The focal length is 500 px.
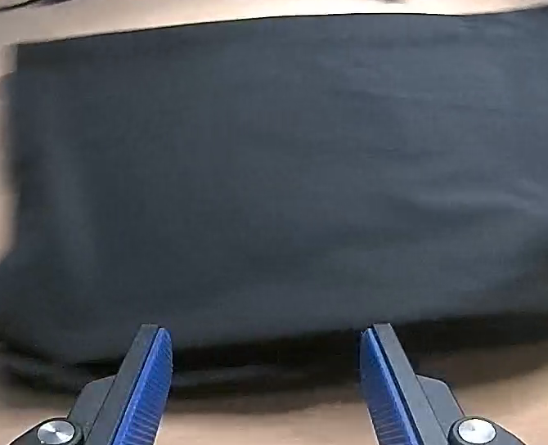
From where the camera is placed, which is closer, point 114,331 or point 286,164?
point 114,331

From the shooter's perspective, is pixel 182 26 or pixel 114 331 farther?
pixel 182 26

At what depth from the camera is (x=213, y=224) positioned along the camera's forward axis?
0.713 ft

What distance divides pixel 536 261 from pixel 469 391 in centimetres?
7.1

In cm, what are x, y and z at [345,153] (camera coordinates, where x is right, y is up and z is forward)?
(3.6, 3.5, 25.1)

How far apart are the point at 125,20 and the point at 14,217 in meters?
0.174

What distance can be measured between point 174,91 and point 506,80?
21.8 centimetres

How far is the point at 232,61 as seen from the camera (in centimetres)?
28.8

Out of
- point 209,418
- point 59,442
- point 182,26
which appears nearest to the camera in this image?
point 59,442

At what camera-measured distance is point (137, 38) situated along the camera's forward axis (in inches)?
11.55

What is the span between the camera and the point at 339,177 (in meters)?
0.239

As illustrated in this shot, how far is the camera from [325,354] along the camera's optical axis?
18.4cm

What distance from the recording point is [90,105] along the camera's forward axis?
25.6cm

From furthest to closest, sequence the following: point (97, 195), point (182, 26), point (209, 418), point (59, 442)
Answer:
point (182, 26) > point (97, 195) > point (209, 418) > point (59, 442)

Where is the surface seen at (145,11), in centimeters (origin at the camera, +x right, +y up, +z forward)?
(-9.2, 15.0, 32.7)

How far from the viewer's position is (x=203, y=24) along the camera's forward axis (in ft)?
1.016

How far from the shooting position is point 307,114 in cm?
26.6

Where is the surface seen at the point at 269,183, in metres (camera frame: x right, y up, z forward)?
(-0.002, 0.018, 0.234)

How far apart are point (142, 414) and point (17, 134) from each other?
21.0cm

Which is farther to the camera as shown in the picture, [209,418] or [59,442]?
[209,418]

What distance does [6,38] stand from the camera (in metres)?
0.306

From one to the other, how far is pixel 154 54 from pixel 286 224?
0.474 ft
